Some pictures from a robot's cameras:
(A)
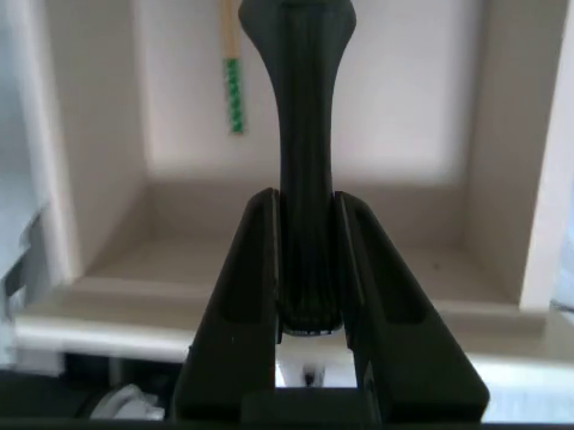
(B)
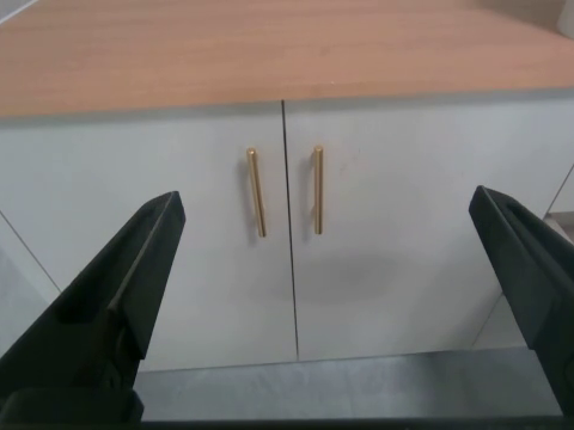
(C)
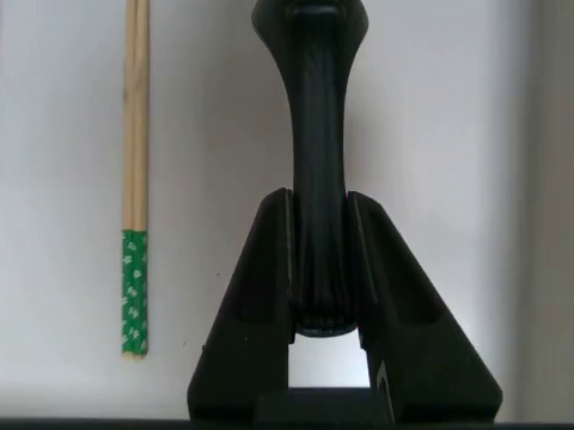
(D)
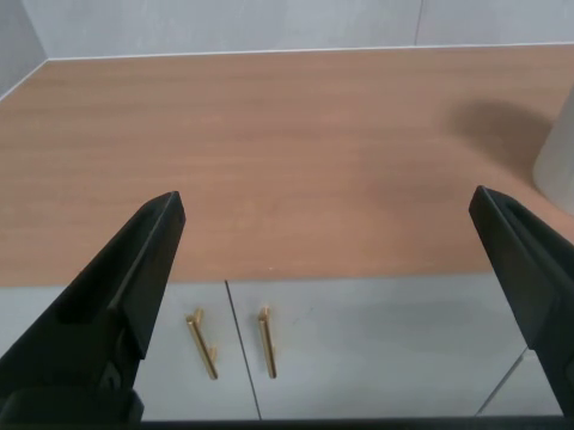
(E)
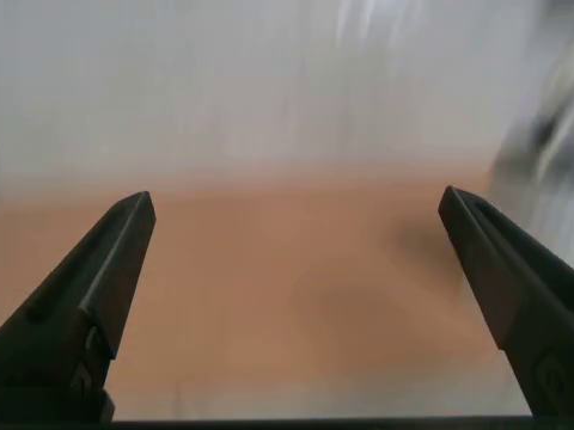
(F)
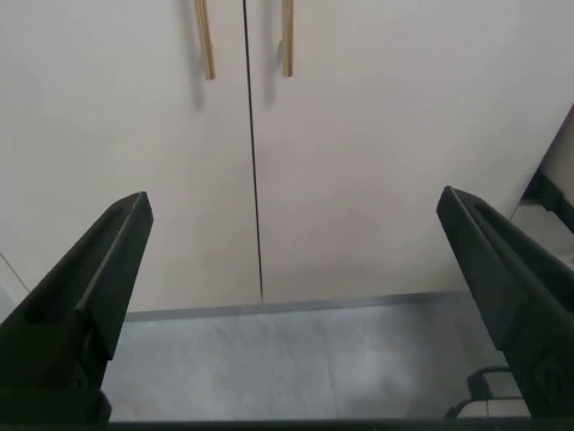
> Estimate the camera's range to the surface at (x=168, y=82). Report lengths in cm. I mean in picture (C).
24.6 cm.
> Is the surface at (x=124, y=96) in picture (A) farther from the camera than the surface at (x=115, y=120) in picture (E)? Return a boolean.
False
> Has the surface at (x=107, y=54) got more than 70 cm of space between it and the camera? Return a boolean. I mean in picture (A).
False
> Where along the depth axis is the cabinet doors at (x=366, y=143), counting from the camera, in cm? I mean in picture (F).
51.9 cm.
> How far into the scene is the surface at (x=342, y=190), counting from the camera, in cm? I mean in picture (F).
57.2 cm.
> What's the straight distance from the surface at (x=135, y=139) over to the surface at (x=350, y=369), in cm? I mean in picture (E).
72.5 cm.
